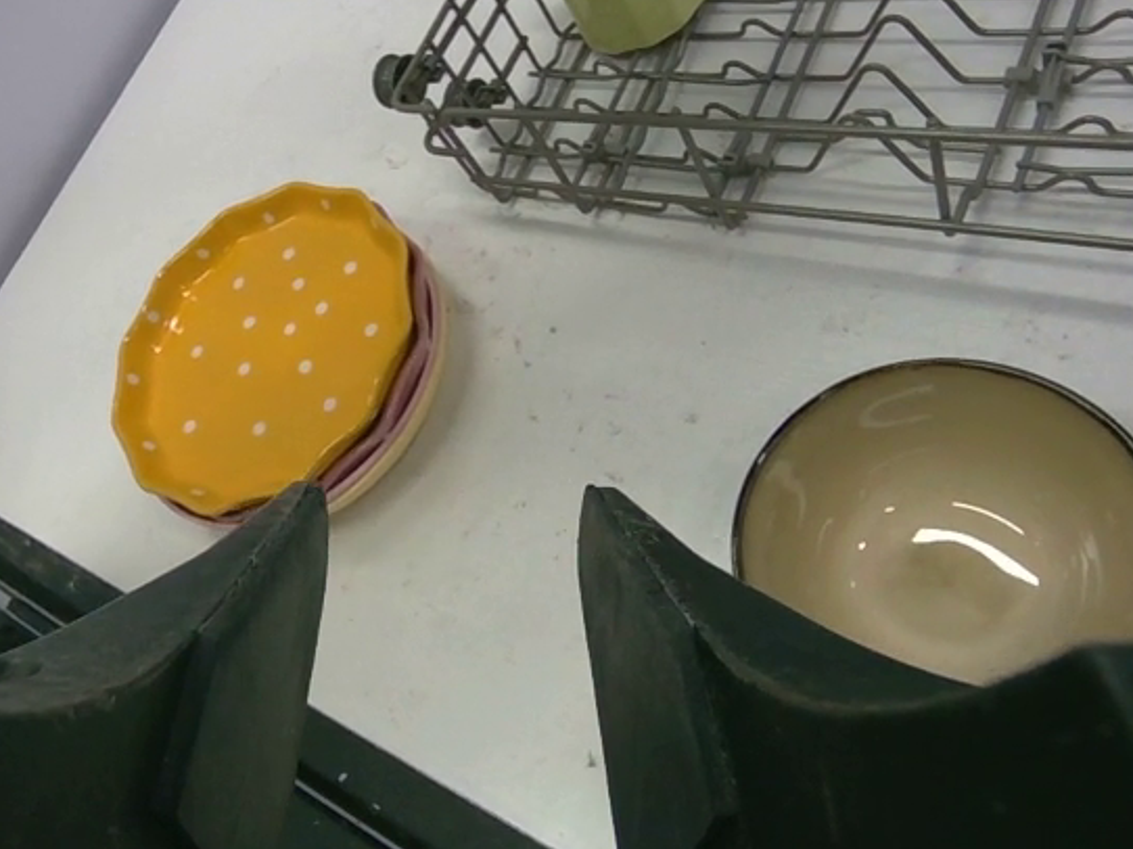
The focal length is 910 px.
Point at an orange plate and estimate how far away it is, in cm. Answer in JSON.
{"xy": [268, 346], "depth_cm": 50.2}
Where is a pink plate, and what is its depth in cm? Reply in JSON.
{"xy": [423, 339], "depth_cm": 45.8}
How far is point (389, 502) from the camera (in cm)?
47.9
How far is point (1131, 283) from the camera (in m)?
0.356
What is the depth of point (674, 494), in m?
0.408
